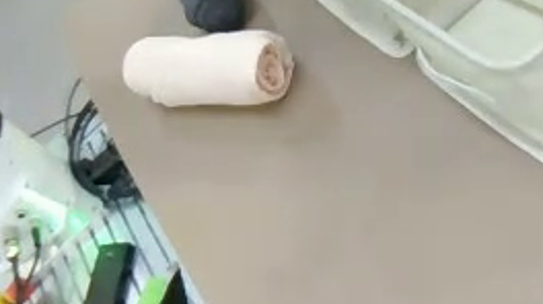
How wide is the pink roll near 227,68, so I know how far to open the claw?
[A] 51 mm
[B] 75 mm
B
